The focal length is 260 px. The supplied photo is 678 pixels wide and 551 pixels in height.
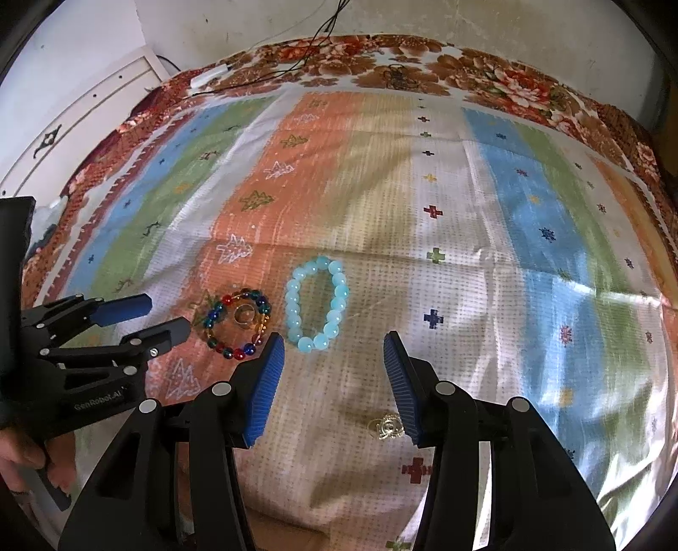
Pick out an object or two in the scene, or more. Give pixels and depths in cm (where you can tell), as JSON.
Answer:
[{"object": "small gold earring", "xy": [386, 428], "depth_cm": 15.3}, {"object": "multicoloured bead bracelet", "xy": [237, 324]}, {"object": "pale blue bead bracelet", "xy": [316, 303]}, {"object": "white cabinet", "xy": [85, 119]}]

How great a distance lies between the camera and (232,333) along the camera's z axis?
200 millimetres

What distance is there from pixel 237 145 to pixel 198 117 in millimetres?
266

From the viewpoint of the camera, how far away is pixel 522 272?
0.20 m

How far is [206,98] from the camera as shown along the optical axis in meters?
0.54

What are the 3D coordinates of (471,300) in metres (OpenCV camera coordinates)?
(0.110, 0.019, 0.194)

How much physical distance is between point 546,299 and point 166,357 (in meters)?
0.35

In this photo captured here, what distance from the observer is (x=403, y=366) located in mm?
91

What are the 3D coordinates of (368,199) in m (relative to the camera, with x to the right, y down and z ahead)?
(0.032, -0.081, 0.262)

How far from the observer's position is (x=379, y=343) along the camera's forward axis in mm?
185

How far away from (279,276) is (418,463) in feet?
0.61

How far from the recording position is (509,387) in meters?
0.15

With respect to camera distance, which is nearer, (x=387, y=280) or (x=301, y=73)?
(x=387, y=280)

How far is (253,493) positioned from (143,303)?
170mm

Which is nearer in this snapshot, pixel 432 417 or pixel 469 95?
pixel 432 417

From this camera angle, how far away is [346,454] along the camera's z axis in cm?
14.6

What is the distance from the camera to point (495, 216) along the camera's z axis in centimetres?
23.7

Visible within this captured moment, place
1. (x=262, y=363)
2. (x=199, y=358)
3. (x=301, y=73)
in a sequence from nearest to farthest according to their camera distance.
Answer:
(x=262, y=363)
(x=199, y=358)
(x=301, y=73)
